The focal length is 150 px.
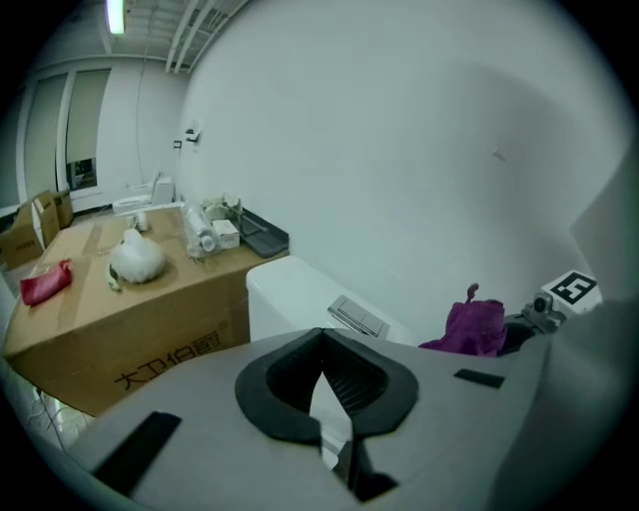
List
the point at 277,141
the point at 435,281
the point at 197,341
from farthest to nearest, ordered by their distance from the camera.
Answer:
the point at 277,141 → the point at 197,341 → the point at 435,281

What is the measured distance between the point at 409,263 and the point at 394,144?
246 mm

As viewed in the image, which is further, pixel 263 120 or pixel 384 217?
pixel 263 120

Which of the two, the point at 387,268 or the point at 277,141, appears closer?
the point at 387,268

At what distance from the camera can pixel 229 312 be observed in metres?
0.371

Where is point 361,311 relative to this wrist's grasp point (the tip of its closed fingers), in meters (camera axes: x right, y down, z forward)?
(0.055, 0.033, 0.105)

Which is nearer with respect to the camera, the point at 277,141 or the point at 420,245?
the point at 420,245

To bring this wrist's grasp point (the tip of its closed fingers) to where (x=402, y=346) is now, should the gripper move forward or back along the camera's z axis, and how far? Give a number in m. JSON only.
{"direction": "back", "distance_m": 0.040}

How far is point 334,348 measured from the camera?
8.9 cm

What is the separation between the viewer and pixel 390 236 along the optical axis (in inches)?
11.66

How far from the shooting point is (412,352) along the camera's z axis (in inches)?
2.36

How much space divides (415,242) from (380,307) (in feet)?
0.583

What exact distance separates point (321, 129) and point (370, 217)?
259 millimetres

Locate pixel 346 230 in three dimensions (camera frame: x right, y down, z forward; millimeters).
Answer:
(63, -59, 352)

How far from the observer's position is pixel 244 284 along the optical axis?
1.236ft

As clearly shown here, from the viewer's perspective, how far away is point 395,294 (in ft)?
1.034

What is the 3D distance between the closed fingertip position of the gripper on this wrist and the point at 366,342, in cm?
3.4

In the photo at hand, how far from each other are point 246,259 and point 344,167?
0.349m

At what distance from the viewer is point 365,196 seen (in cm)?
30.6

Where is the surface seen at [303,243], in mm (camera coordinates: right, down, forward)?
(-51, -35, 443)

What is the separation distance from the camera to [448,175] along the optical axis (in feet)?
0.664

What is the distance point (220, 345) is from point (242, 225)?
425mm

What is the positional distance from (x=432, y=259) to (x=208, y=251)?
1.723ft

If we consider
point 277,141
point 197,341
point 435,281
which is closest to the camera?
point 435,281

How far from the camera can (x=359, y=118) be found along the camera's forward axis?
259 mm

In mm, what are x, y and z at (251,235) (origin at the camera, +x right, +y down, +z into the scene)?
(-236, -68, 487)

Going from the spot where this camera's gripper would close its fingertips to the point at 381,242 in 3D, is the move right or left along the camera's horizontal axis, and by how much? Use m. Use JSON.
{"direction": "right", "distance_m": 0.125}
